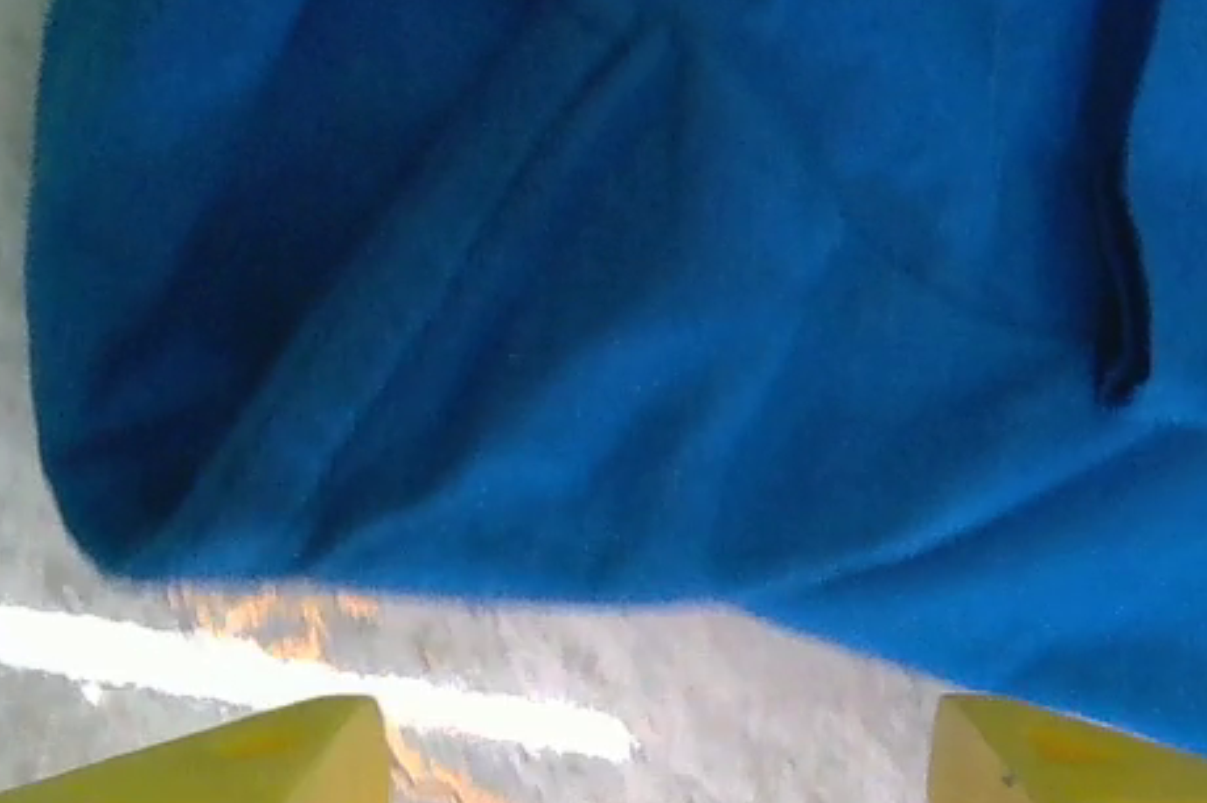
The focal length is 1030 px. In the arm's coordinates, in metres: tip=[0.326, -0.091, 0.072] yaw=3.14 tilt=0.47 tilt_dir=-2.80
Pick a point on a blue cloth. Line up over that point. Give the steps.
Blue cloth: pixel (859, 192)
Where the gripper would land: (512, 557)
Error right in the image: about 0.054 m
Error up in the image: about 0.041 m
Image right, in the arm's axes = (cos(yaw), sin(yaw)) = (cos(3.14), sin(3.14)) = (-1.000, 0.002)
Image up, in the arm's axes = (-sin(yaw), cos(yaw)) = (-0.002, -1.000)
Move = error right * image right + error up * image up = 0.054 * (-1.000, 0.002) + 0.041 * (-0.002, -1.000) = (-0.054, -0.041) m
Target = tip + move = (0.326, -0.091) + (-0.054, -0.041) = (0.272, -0.132) m
Distance to move = sqrt((-0.054)^2 + (-0.041)^2) = 0.068 m
Lined up before the move (within 0.02 m)? 0.068 >= 0.02, so no
